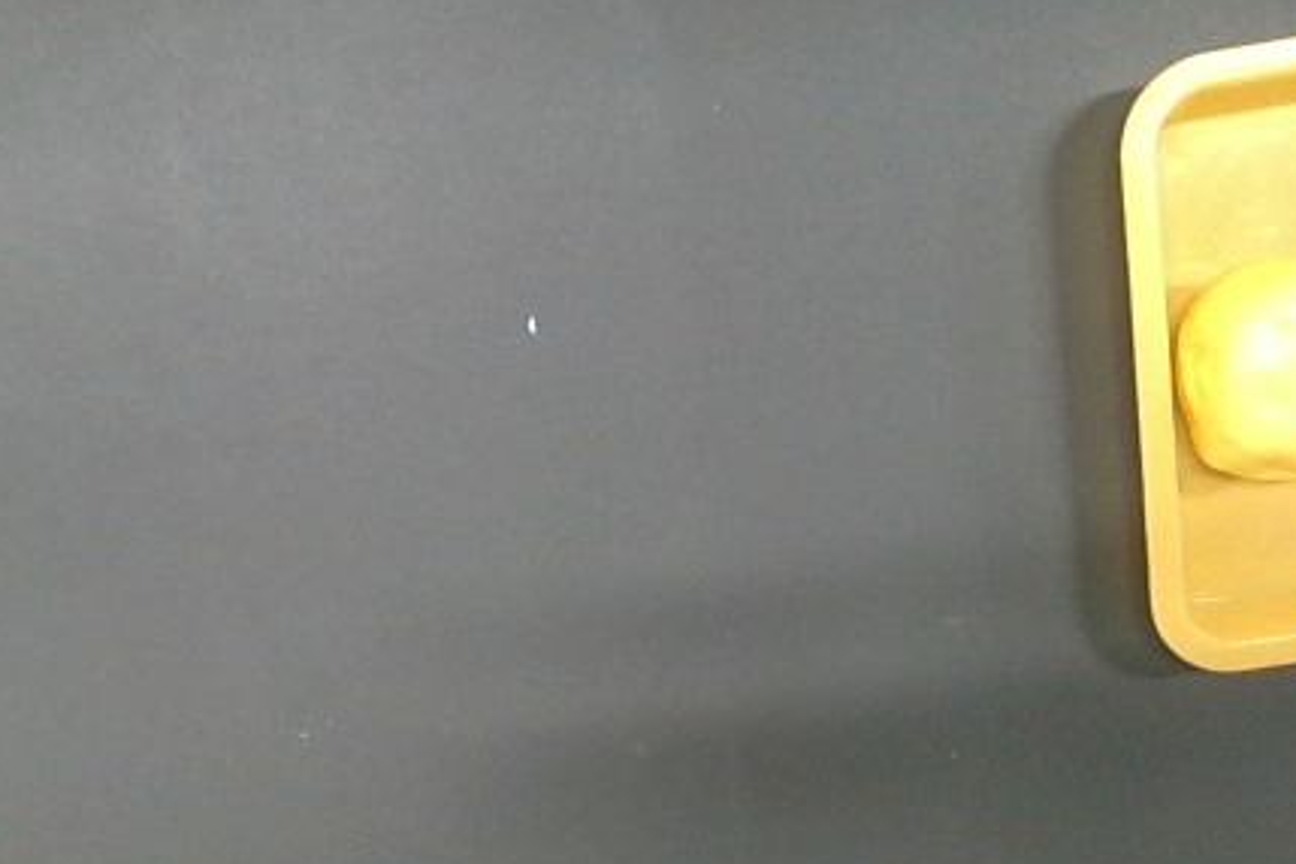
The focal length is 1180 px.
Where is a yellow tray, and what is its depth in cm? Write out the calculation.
Position in the image: (1291, 146)
Endpoints: (1277, 43), (1277, 663)
Size in pixels = 663 − 43 = 620 px
Real size ≈ 26.0 cm
Distance = focal length × real size / size in pixels = 1180 × 26.0 / 620 = 49.5 cm
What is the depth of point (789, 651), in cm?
54.0
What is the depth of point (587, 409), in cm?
52.5
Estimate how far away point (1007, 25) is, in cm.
49.6
